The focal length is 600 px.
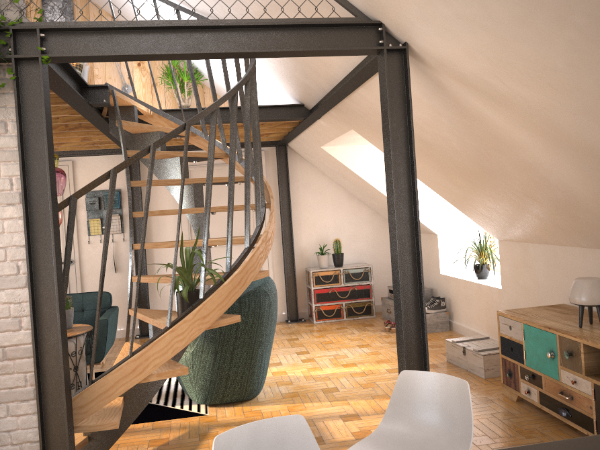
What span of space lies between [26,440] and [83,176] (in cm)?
504

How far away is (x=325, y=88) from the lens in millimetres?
4835

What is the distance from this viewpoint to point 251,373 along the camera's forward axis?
4.70 metres

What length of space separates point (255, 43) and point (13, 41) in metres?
1.20

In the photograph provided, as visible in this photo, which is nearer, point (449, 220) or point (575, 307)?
point (575, 307)

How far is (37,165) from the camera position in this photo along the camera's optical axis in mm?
2991

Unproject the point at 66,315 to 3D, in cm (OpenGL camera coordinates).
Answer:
(-200, -77, -512)

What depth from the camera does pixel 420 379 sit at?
2.28 meters

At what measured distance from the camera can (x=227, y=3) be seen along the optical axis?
14.7 feet

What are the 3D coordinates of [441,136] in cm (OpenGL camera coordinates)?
(99, 63, -417)

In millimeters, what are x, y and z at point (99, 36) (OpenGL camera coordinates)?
(-1024, 965, -3027)

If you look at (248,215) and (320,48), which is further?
(248,215)

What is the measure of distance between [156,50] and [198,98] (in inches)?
83.1

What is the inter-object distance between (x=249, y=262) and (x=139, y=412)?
1154 mm

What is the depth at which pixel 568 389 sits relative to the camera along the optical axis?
3.70m

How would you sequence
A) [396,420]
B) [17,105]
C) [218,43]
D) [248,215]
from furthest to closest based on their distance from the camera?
[248,215] → [218,43] → [17,105] → [396,420]

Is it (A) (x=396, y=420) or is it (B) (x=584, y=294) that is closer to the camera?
(A) (x=396, y=420)

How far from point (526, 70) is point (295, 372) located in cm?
363

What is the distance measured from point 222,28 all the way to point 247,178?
3.56 ft

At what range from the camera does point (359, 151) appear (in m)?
6.89

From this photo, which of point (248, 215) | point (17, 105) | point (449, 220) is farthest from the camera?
point (449, 220)

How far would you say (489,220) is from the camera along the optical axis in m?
5.24

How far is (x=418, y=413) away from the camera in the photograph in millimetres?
2274
